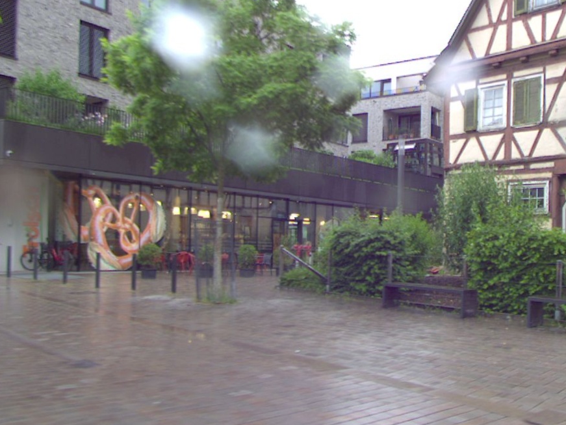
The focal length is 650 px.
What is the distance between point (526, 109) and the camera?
18.1 m

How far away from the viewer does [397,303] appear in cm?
1328

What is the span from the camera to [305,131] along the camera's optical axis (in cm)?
1407

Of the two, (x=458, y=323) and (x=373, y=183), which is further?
(x=373, y=183)

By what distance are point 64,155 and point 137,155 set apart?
9.31 ft

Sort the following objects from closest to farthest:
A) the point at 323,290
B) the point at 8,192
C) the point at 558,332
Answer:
the point at 558,332
the point at 323,290
the point at 8,192

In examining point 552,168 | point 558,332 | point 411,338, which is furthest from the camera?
point 552,168

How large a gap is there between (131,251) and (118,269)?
79cm

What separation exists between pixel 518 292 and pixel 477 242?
132cm

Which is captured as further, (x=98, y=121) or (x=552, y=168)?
(x=98, y=121)

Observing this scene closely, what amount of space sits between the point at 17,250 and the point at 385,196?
65.7ft

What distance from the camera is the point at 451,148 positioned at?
20.0m

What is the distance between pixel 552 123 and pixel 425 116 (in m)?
33.2

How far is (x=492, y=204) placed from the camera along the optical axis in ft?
41.2

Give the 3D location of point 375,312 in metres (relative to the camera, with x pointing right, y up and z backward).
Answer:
(1.74, -1.80, -11.89)

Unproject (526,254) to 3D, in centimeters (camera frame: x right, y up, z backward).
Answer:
(457, -75, -1176)

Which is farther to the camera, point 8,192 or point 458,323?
point 8,192

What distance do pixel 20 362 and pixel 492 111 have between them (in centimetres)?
1582

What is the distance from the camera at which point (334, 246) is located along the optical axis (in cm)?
1569

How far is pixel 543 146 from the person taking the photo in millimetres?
17578

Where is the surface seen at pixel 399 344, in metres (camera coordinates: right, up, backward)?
(1.59, -1.73, -8.61)

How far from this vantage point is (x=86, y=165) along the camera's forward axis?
22839mm

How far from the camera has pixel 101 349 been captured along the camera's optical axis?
322 inches
